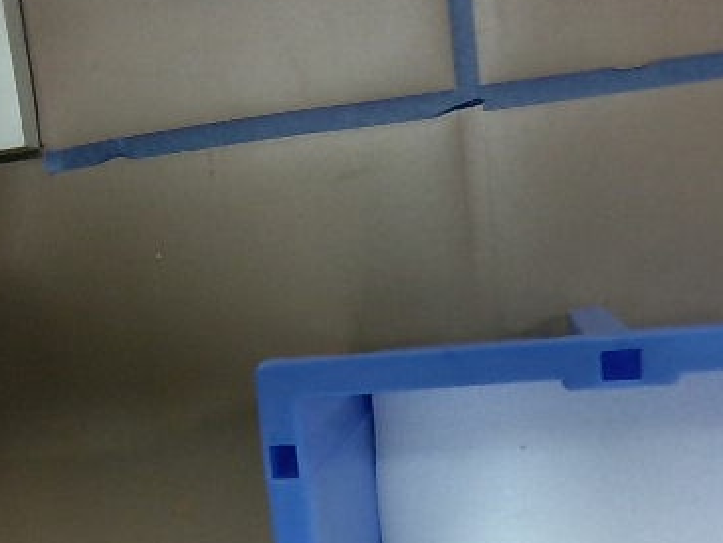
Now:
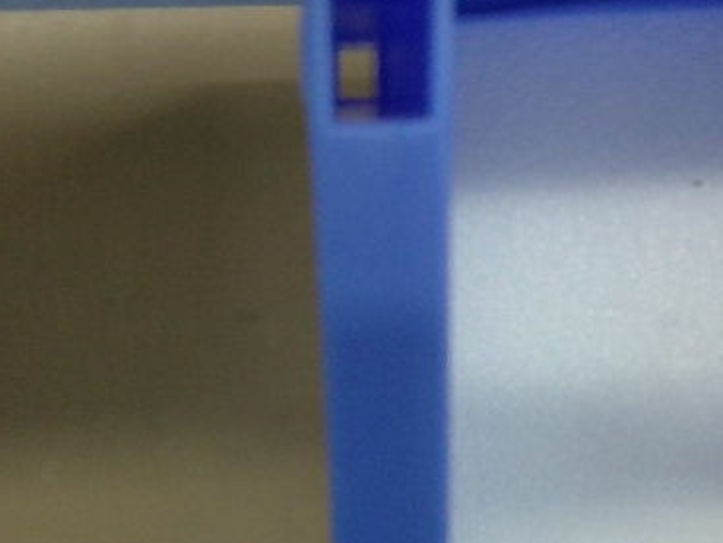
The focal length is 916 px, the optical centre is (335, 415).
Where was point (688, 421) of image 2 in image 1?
out of view
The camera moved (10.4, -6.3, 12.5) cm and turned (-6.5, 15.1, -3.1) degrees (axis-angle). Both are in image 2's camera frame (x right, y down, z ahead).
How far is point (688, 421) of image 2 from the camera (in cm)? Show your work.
Same point in image 1: out of view, so can't triangulate
Estimated depth ≈ 27.1 cm
